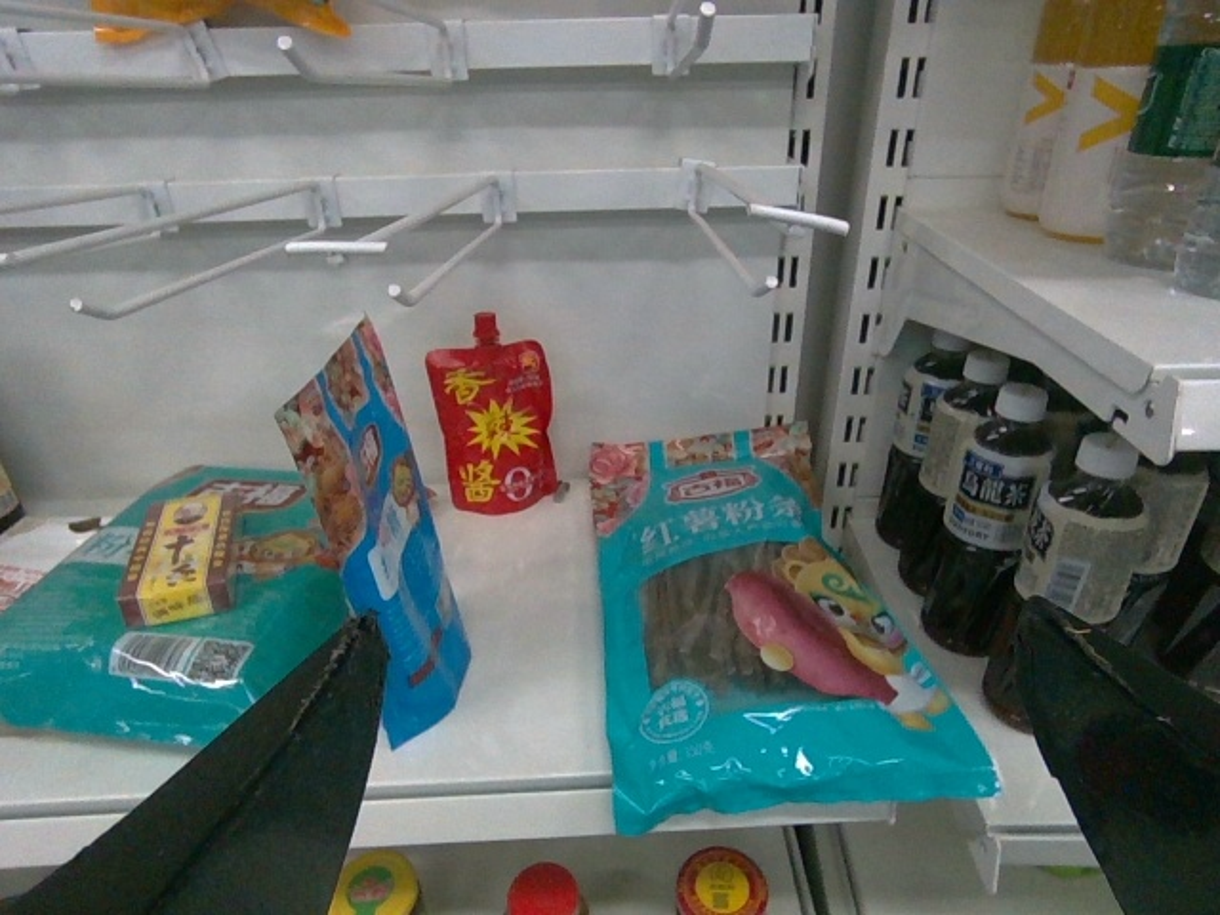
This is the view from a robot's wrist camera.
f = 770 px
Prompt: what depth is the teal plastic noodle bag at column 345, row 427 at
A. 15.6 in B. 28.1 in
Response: A. 15.6 in

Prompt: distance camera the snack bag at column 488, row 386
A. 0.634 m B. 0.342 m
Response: A. 0.634 m

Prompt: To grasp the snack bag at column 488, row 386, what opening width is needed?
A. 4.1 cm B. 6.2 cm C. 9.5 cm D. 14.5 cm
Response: C. 9.5 cm

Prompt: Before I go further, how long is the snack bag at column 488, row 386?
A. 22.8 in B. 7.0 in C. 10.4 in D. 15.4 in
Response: B. 7.0 in

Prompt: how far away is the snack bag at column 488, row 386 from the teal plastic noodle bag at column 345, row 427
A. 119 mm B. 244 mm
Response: B. 244 mm

